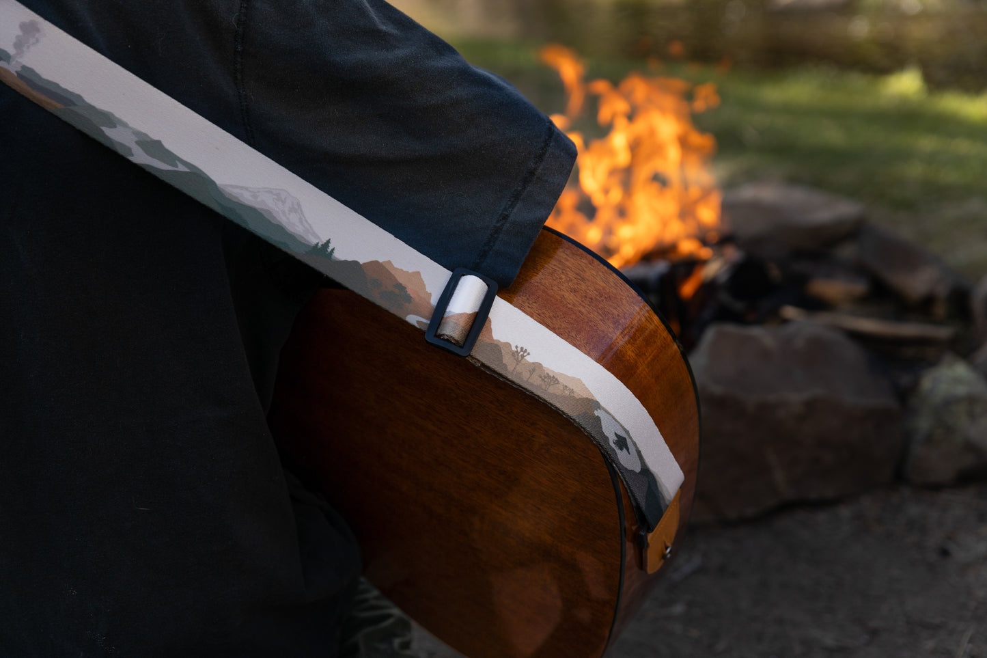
### Is the burning log at pixel 874,326 nearer the camera than the surface at 616,300 is? (yes/no)
No.

### Depth reading at the large gray rock at pixel 789,419 in meters? Just the number.
2.17

### How far off is the surface at 106,22 from whoever took this picture in meters? Just the number.
1.38

### distance from camera to the surface at 147,11 in meters? Just the number.
1.37

### Where along the depth axis is the surface at 937,434, counting from the camera in meters? Just the number.
2.22

### what's the real distance the surface at 106,22 to the large gray rock at pixel 789,419
Measure in meters. Just the number.
1.29

